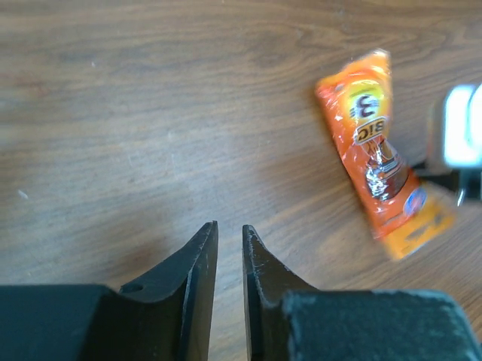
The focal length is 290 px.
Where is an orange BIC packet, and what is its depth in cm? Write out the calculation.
Position in the image: (407, 216)
Edges: (347, 64), (420, 246)
Size in pixels = √((420 - 347)² + (246 - 64)²) = 196 px
Actual size ≈ 18.3 cm
Distance = focal length · actual size / size in pixels = 290 · 18.3 / 196 = 27.1 cm
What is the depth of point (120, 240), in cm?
19.0
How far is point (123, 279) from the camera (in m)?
0.19
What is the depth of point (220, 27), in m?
0.23
